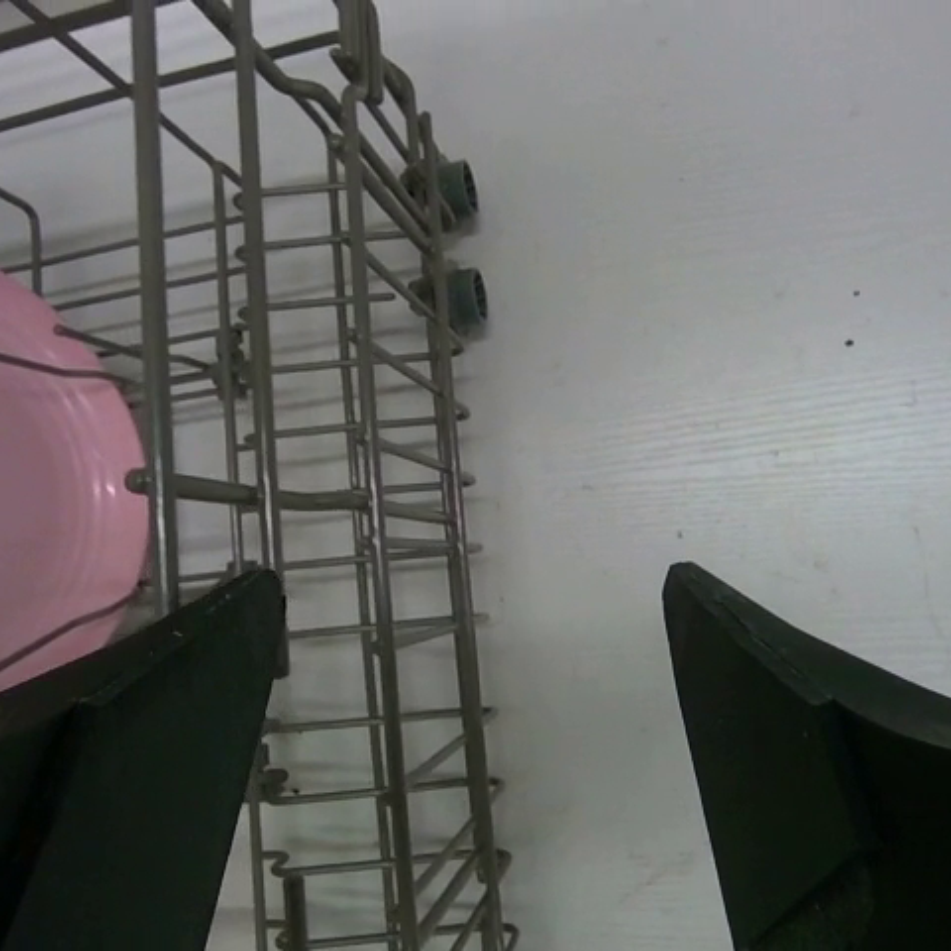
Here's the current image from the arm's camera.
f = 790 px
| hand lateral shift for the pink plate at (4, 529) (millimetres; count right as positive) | -209 |
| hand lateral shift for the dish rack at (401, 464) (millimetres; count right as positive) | -41 |
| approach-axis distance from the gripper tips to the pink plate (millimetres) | 120 |
